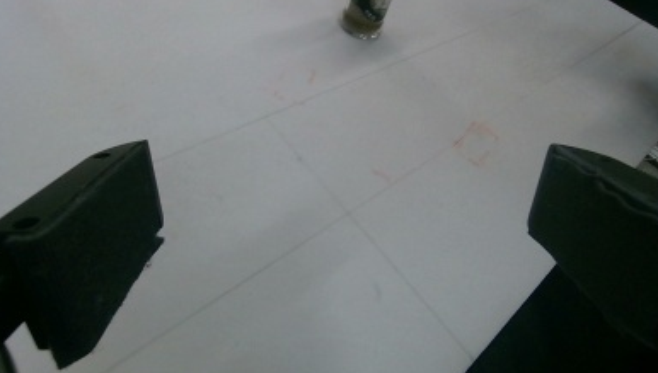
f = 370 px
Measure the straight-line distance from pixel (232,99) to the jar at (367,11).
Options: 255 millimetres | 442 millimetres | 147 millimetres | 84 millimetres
147 millimetres
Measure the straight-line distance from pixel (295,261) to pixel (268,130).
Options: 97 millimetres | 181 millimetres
97 millimetres
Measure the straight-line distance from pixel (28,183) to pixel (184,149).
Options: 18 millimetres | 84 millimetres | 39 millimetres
84 millimetres
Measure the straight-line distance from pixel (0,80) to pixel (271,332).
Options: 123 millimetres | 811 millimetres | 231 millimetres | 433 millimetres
231 millimetres
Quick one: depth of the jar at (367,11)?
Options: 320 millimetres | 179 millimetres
320 millimetres
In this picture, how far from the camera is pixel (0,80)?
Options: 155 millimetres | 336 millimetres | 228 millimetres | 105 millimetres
228 millimetres
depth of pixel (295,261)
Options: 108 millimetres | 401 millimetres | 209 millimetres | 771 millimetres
209 millimetres
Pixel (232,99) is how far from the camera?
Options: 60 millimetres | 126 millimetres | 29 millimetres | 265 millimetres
265 millimetres
